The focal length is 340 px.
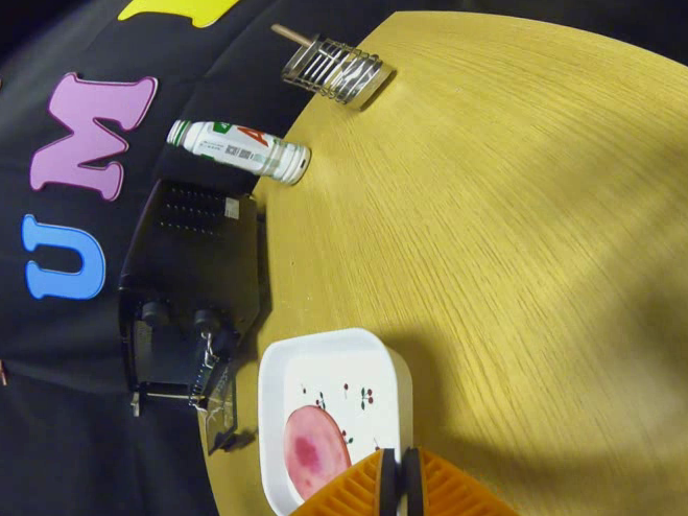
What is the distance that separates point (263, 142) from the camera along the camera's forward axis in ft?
1.372

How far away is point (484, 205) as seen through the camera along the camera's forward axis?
6.92 inches

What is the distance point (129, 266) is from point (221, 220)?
0.169 meters

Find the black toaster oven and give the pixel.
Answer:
[189, 291]

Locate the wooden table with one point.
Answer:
[564, 238]

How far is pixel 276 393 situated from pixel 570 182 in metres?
0.246

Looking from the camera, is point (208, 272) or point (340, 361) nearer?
point (340, 361)

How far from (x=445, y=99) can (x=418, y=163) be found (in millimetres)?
68

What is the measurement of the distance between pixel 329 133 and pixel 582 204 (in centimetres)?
35.6

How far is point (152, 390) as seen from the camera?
510 millimetres

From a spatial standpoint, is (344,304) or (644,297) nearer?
(644,297)

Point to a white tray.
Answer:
(376, 359)

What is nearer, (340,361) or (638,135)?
(638,135)

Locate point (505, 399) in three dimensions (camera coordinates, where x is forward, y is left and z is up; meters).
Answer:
(0.132, -0.074, -0.074)

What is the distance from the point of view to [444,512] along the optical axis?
7.2 centimetres

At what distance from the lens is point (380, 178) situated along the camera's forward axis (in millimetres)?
277

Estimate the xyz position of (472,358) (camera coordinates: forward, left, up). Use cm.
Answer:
(15.7, -6.4, -5.8)

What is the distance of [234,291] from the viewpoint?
0.401m

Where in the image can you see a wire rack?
(335, 69)

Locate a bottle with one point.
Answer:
(241, 147)

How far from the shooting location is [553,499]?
89mm

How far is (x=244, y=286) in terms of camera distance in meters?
0.416
